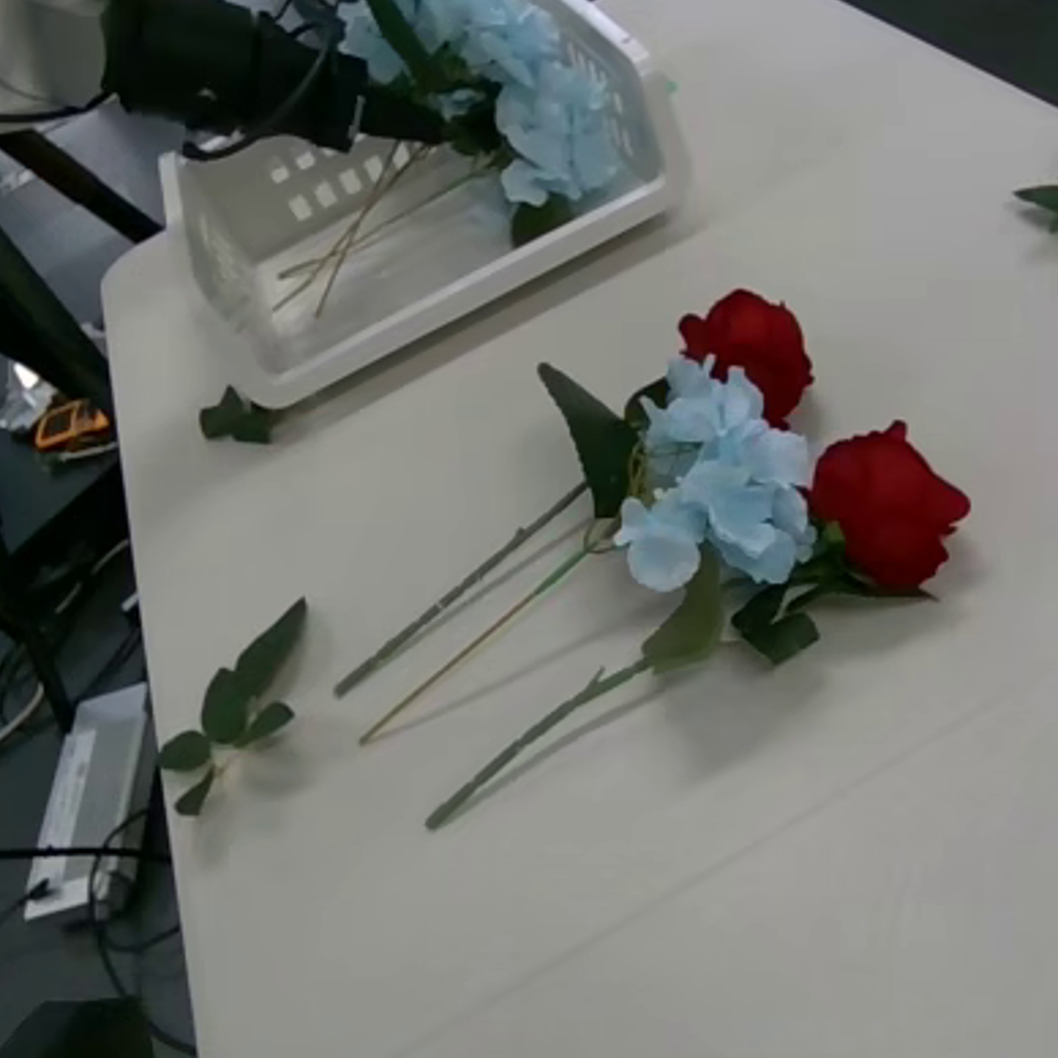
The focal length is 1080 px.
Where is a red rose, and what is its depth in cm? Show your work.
Pixel: (893, 516)
Opposite edges: (836, 444), (940, 567)
Size in the image = sqrt((940 - 836)^2 + (567 - 444)^2) = 161 px
Physical size: about 7.9 cm
Depth = focal length * physical size / size in the image = 1080 * 7.9 / 161 = 53.0 cm
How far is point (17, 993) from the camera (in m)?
1.435
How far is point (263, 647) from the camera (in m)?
0.643
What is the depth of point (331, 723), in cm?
59.9
